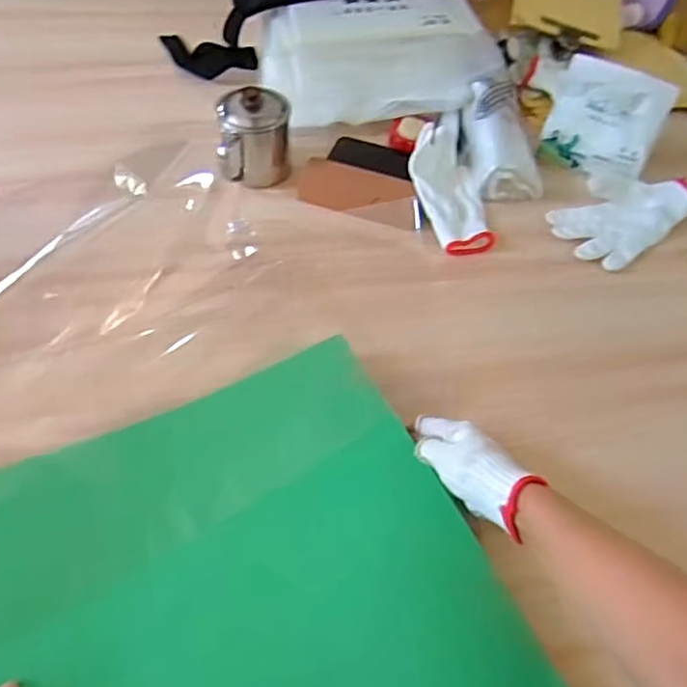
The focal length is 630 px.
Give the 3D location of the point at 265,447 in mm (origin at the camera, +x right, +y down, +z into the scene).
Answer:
(-71, 96, 581)

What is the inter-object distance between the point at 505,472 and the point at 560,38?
939 mm

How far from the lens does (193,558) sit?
533mm

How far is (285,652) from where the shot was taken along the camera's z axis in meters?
0.508

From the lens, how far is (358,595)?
1.714 feet

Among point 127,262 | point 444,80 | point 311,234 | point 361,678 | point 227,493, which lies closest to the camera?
point 361,678

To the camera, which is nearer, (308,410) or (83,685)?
(83,685)

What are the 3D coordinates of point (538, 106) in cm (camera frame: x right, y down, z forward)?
(32.6, -39.5, 104.1)

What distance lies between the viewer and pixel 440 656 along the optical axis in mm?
494

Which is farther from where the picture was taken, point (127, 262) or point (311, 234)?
point (311, 234)

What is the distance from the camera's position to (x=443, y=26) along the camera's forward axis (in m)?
0.974

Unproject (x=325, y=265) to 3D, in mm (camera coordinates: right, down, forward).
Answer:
(-24, -106, 863)

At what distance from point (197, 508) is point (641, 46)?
4.249ft

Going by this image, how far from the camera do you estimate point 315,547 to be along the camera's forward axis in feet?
1.778

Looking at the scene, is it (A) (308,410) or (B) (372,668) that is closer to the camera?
(B) (372,668)

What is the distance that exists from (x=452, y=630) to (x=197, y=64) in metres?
0.939

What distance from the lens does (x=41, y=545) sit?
1.663ft

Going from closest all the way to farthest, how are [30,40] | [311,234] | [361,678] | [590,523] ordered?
[590,523] → [361,678] → [311,234] → [30,40]

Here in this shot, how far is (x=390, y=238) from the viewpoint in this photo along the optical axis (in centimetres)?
82.8

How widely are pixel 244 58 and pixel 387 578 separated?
846mm

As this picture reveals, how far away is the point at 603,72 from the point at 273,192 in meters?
0.501

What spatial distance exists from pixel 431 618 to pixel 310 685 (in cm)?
10.9

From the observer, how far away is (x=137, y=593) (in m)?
0.513
